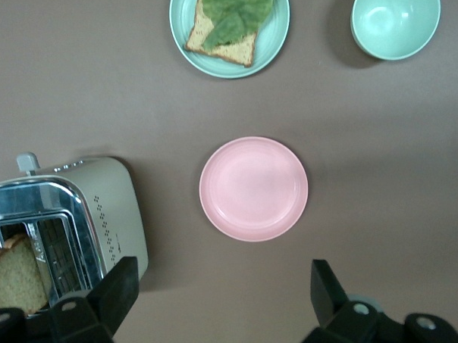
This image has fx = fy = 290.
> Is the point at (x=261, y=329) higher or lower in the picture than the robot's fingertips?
The point at (x=261, y=329) is lower in the picture.
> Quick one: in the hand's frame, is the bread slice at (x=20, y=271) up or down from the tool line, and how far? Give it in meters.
Move 0.102 m down.
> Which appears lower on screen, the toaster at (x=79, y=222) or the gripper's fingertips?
In the camera image, the gripper's fingertips appear lower than the toaster at (x=79, y=222).
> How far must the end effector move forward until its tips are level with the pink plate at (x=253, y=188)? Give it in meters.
I'd say 0.390 m.
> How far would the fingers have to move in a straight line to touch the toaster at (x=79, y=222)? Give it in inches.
12.2 in in a straight line.
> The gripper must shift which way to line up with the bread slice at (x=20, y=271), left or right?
Looks like left.
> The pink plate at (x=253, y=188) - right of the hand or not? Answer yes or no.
Yes
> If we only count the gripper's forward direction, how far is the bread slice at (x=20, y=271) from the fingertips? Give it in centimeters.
Around 21.9 cm to go.
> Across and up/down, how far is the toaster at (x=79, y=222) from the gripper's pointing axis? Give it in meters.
It's 0.210 m left and 0.035 m down.
